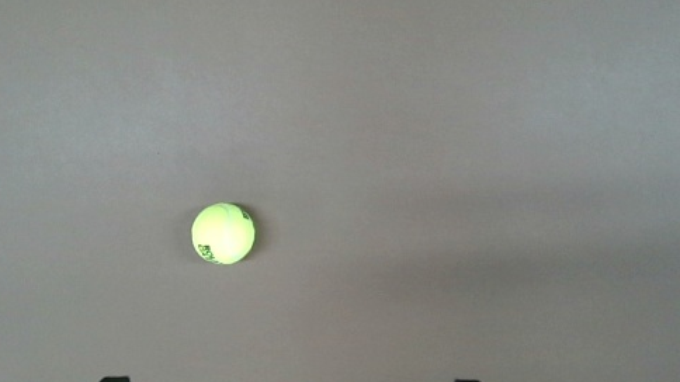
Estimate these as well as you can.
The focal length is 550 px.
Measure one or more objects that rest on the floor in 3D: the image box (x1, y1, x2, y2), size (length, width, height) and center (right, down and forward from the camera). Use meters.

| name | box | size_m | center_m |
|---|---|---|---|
| yellow tennis ball | [192, 204, 254, 264] | [0.063, 0.061, 0.057] | [-0.127, 0.045, 0.606] |

